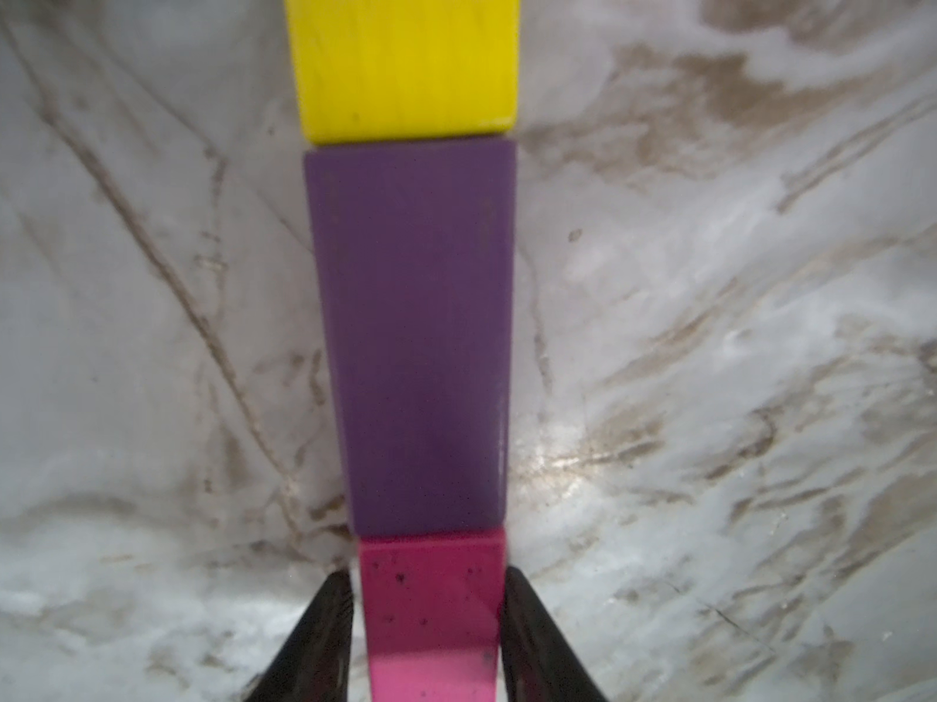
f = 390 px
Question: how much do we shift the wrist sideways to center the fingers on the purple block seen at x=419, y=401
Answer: 0.1 cm left.

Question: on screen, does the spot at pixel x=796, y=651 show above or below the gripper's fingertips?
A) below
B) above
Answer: A

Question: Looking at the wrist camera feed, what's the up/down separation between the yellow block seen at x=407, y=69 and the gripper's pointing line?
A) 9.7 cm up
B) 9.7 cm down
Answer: A

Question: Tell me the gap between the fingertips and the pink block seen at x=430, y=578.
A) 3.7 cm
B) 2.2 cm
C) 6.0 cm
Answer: B

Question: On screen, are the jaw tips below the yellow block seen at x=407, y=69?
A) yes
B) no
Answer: A

